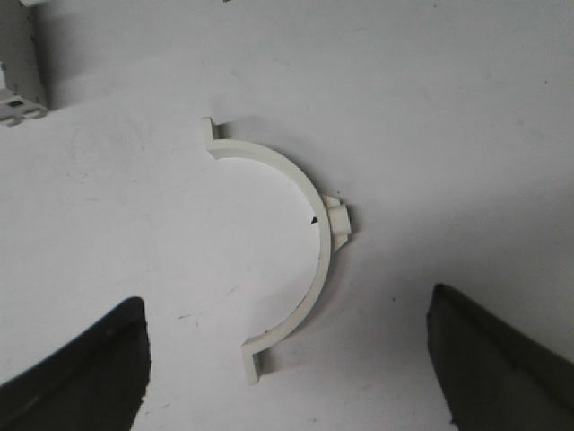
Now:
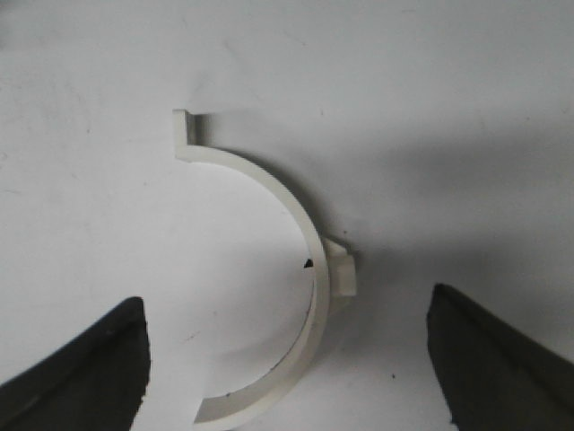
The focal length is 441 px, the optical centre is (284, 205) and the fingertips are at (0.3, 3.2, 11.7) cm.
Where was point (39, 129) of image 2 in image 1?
[108, 153]
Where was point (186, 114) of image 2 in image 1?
[212, 121]
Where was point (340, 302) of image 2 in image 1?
[340, 238]
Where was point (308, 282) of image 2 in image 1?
[316, 235]
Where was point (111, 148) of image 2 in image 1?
[160, 158]
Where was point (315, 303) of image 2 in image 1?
[322, 248]
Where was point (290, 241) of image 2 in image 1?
[298, 205]
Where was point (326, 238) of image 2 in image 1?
[324, 194]
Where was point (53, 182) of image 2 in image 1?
[120, 188]
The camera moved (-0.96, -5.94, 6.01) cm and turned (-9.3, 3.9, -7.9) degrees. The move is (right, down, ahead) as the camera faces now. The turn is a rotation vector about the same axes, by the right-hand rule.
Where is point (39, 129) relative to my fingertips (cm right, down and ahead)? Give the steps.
Same point in image 1: (108, 153)
Lens distortion: small
Without the rotation = (108, 153) rotated by (9.3, -3.9, 7.9) degrees = (79, 48)
Parallax in y = 48 - 129 = -81 px
Pixels from centre = 48 - 205 = -157 px
Depth = (focal length · move down - pixels from centre · move ahead) / parallax = (441 · (-5.94) - (-157) · 6.01) / (-81) = (-2619.54 - (-943.57)) / (-81) = -1675.97 / (-81) = 20.7 cm
Right of the camera = (x - centre x) · depth / focal length = (39 - 284) · 20.7 / 441 = -11.5 cm
Down from the camera = (y - centre y) · depth / focal length = (129 - 205) · 20.7 / 441 = -3.6 cm
Offset = (right, down, depth) - fingertips = (-11.5, -3.6, 20.7) - (0.3, 3.2, 11.7) = (-11.8, -6.8, 9.0) cm
Between the fingers? no
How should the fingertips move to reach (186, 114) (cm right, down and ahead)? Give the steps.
Same point in image 1: (212, 121)
Lens distortion: small
Without the rotation = (212, 121) rotated by (9.3, -3.9, 7.9) degrees = (195, 30)
Parallax in y = 30 - 114 = -84 px
Pixels from centre = 30 - 205 = -175 px
Depth = (focal length · move down - pixels from centre · move ahead) / parallax = (441 · (-5.94) - (-175) · 6.01) / (-84) = (-2619.54 - (-1051.75)) / (-84) = -1567.79 / (-84) = 18.7 cm
Right of the camera = (x - centre x) · depth / focal length = (186 - 284) · 18.7 / 441 = -4.2 cm
Down from the camera = (y - centre y) · depth / focal length = (114 - 205) · 18.7 / 441 = -3.9 cm
Offset = (right, down, depth) - fingertips = (-4.2, -3.9, 18.7) - (0.3, 3.2, 11.7) = (-4.5, -7.1, 7.0) cm
Between the fingers? no
